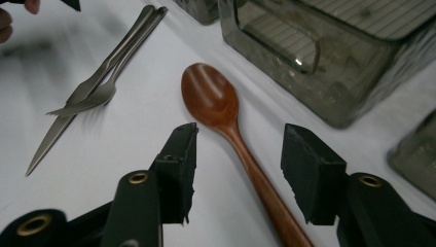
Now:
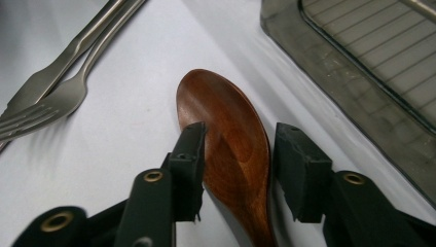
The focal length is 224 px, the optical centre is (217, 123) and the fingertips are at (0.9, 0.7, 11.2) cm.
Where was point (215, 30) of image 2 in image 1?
[195, 46]
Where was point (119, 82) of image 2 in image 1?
[136, 82]
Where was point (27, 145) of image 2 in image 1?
[81, 123]
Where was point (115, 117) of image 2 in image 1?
[136, 101]
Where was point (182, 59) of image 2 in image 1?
[176, 65]
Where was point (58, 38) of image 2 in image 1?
[93, 62]
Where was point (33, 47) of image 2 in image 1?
[77, 69]
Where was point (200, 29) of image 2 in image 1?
[185, 46]
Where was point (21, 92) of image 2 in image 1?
[73, 94]
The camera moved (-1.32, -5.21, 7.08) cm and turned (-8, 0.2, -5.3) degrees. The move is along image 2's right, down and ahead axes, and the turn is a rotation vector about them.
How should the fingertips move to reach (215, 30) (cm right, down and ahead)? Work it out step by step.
Match in image 1: (195, 46)
Lens distortion: small
Corrected for the turn = (195, 46) rotated by (8, -0.2, 5.3) degrees = (202, 7)
Parallax in y = 7 - 30 = -23 px
Pixels from centre = 7 - 123 = -116 px
Depth = (focal length * move down - pixels from centre * move ahead) / parallax = (224 * (-5.21) - (-116) * 7.08) / (-23) = (-1167.04 - (-821.28)) / (-23) = -345.76 / (-23) = 15.0 cm
Right of the camera = (x - centre x) * depth / focal length = (215 - 217) * 15.0 / 224 = -0.1 cm
Down from the camera = (y - centre y) * depth / focal length = (30 - 123) * 15.0 / 224 = -6.2 cm
From the fingertips = (right, down, depth) - fingertips = (-0.1, -6.2, 15.0) - (0.9, 0.7, 11.2) = (-1.0, -6.9, 3.8) cm
Between the fingers? no
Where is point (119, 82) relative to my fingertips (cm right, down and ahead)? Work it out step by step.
Match in image 1: (136, 82)
Lens distortion: small
Corrected for the turn = (136, 82) rotated by (8, -0.2, 5.3) degrees = (138, 41)
Parallax in y = 41 - 82 = -41 px
Pixels from centre = 41 - 123 = -82 px
Depth = (focal length * move down - pixels from centre * move ahead) / parallax = (224 * (-5.21) - (-82) * 7.08) / (-41) = (-1167.04 - (-580.56)) / (-41) = -586.48 / (-41) = 14.3 cm
Right of the camera = (x - centre x) * depth / focal length = (119 - 217) * 14.3 / 224 = -6.3 cm
Down from the camera = (y - centre y) * depth / focal length = (82 - 123) * 14.3 / 224 = -2.6 cm
From the fingertips = (right, down, depth) - fingertips = (-6.3, -2.6, 14.3) - (0.9, 0.7, 11.2) = (-7.2, -3.3, 3.1) cm
Between the fingers? no
